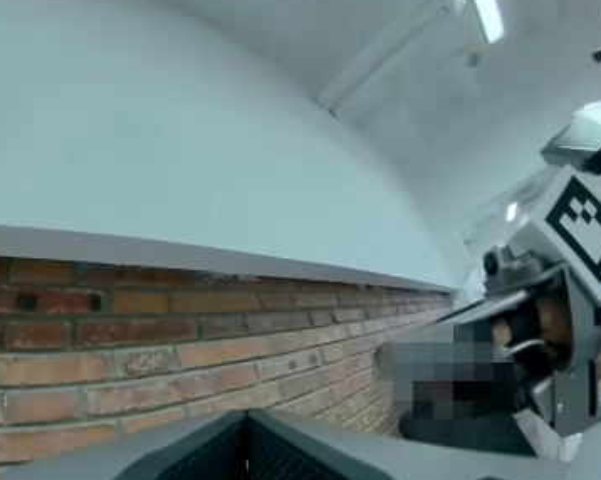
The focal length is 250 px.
Is the spot at pixel [78, 123] less than 0.22 meters out from the lens? Yes or no?
no
Quick one: depth of the spot at pixel [66, 370], in metres? Reply in plain English.
0.24 meters.
What's the depth to the spot at pixel [428, 131], in metres? Reply in plain English.
Its depth is about 2.74 meters.
If I drew a straight line from the spot at pixel [66, 370] to the spot at pixel [397, 247], how long would it be, in metres? Reply in plain English.
1.32 meters
